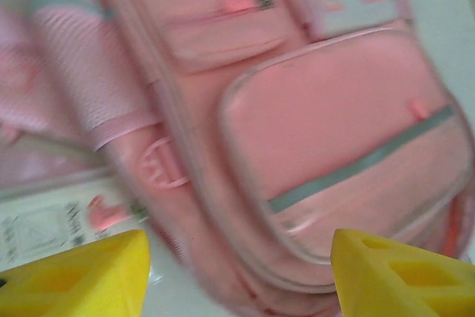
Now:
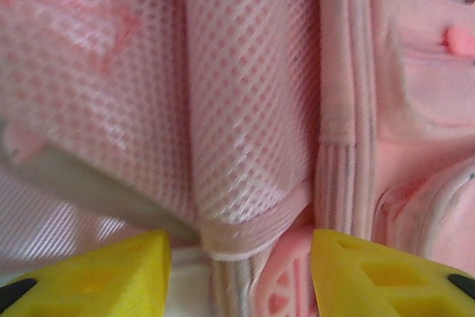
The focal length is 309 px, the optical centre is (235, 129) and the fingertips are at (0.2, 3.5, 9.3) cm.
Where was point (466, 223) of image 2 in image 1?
[257, 99]
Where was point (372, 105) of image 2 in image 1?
[158, 59]
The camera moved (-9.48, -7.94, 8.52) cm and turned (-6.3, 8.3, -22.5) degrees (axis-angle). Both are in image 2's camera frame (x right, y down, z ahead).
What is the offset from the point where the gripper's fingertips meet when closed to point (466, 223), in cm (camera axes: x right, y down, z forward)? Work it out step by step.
In image 1: (257, 99)
Lens distortion: small
With the camera's turn undone = (257, 99) rotated by (6.3, -8.3, 22.5) degrees = (230, 67)
Disparity in x = 230 - 466 = -236 px
Pixels from centre = 230 - 235 = -5 px
Depth = (focal length * move right - pixels from centre * move ahead) / disparity = (309 * (-9.48) - (-5) * 8.52) / (-236) = (-2929.32 - (-42.6)) / (-236) = -2886.72 / (-236) = 12.2 cm
Right of the camera = (x - centre x) * depth / focal length = (466 - 235) * 12.2 / 309 = 9.1 cm
Down from the camera = (y - centre y) * depth / focal length = (223 - 129) * 12.2 / 309 = 3.7 cm
Offset = (right, down, depth) - fingertips = (9.1, 3.7, 12.2) - (0.2, 3.5, 9.3) = (8.9, 0.2, 2.9) cm
Between the fingers? no
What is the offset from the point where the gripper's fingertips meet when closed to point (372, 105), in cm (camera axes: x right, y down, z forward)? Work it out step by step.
In image 1: (158, 59)
Lens distortion: small
With the camera's turn undone = (158, 59) rotated by (6.3, -8.3, 22.5) degrees = (149, -16)
Disparity in x = 149 - 372 = -223 px
Pixels from centre = 149 - 235 = -86 px
Depth = (focal length * move right - pixels from centre * move ahead) / disparity = (309 * (-9.48) - (-86) * 8.52) / (-223) = (-2929.32 - (-732.72)) / (-223) = -2196.6 / (-223) = 9.9 cm
Right of the camera = (x - centre x) * depth / focal length = (372 - 235) * 9.9 / 309 = 4.4 cm
Down from the camera = (y - centre y) * depth / focal length = (105 - 129) * 9.9 / 309 = -0.8 cm
Offset = (right, down, depth) - fingertips = (4.4, -0.8, 9.9) - (0.2, 3.5, 9.3) = (4.2, -4.3, 0.6) cm
Between the fingers? no
